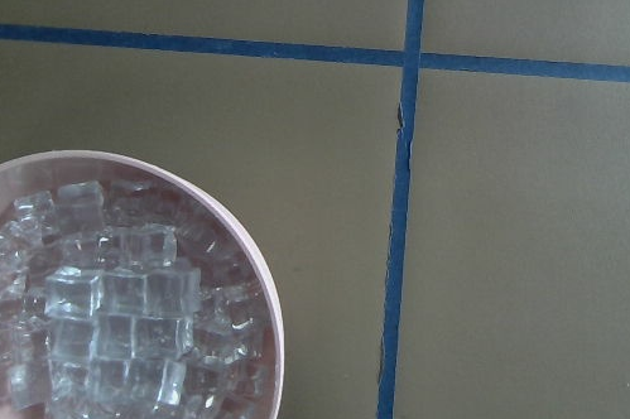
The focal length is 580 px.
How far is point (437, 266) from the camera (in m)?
0.37
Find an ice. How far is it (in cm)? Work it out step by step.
Location: (71, 289)
Edge pixels: (46, 292), (100, 292)
Size in the image = 100 - 46 = 54 px
True size ≈ 2.9 cm
Distance = focal length × true size / size in the image = 580 × 2.9 / 54 = 31.1 cm
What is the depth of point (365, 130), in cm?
37.5
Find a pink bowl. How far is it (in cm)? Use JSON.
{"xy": [25, 176], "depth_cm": 29.9}
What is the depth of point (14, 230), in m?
0.32
